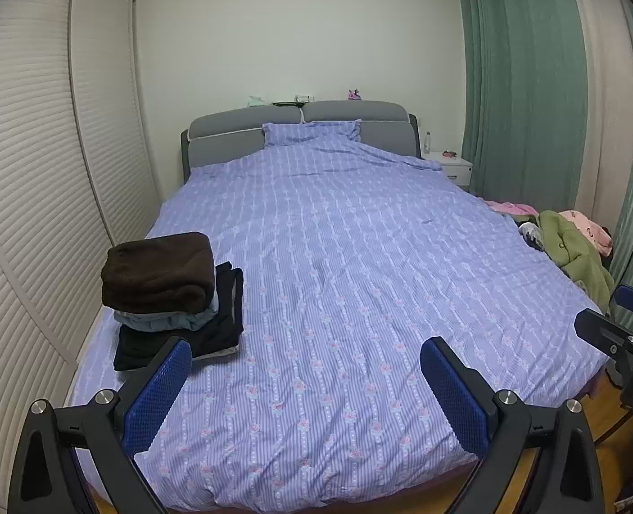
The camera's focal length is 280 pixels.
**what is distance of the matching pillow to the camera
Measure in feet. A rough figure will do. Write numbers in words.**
Six feet.

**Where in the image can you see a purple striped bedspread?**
(332, 270)

